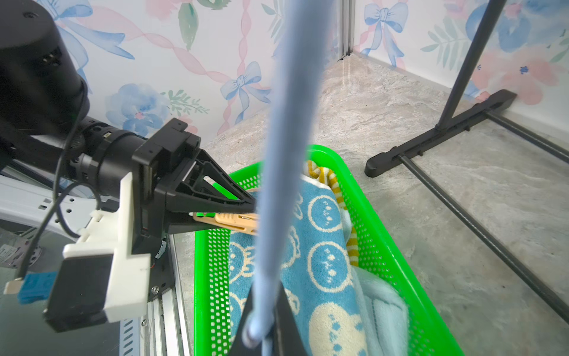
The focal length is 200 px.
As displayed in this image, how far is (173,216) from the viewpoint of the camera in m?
0.183

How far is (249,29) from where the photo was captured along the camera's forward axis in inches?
21.64

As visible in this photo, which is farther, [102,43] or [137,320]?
[102,43]

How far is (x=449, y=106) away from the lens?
35.0 centimetres

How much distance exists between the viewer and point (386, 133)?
0.447 metres

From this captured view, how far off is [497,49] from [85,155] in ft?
2.176

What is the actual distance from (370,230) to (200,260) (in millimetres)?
244

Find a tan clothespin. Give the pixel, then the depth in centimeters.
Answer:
(233,222), 20.5 centimeters

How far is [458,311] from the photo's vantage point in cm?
26.1

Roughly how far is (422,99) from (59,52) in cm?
60.9

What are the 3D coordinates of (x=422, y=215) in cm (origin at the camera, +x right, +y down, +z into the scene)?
(25.4, 5.8, 33.6)

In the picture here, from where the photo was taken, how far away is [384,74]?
1.845 ft

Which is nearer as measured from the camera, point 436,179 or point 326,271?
point 326,271

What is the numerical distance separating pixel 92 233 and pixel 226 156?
0.434 metres

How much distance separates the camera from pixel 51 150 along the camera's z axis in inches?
6.03

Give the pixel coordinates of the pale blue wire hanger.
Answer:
(287, 154)

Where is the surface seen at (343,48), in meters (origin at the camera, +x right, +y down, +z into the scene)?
(0.251, -0.422, 0.696)

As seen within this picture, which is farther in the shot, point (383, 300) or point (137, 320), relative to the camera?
point (137, 320)

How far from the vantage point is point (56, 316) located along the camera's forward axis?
99 mm
